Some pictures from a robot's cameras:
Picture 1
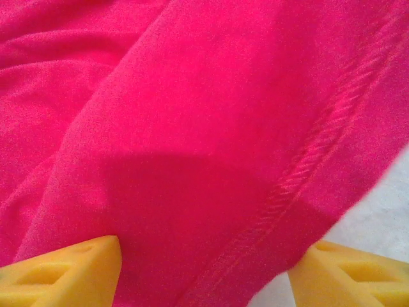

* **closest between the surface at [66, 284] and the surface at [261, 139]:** The surface at [66, 284]
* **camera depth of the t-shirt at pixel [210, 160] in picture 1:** 8.4 cm
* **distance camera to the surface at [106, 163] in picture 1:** 8.8 cm
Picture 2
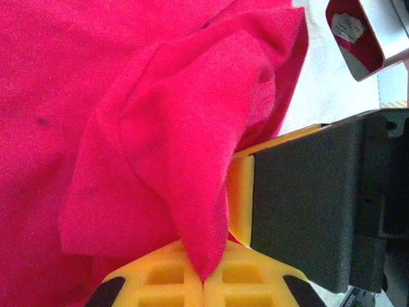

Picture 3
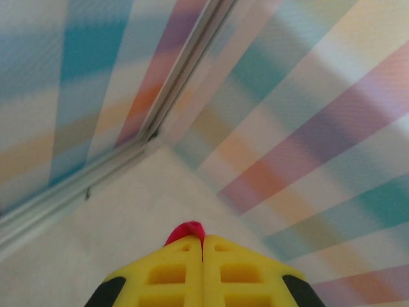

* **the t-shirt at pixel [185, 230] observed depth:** 10.0 cm
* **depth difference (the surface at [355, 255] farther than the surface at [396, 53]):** 19.4 cm
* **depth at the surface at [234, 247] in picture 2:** 7.9 cm
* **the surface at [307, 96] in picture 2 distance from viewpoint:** 31.5 cm
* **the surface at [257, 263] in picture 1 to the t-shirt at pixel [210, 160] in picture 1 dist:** 4.0 cm
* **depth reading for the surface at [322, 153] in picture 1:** 7.6 cm
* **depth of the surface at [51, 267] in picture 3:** 40.9 cm
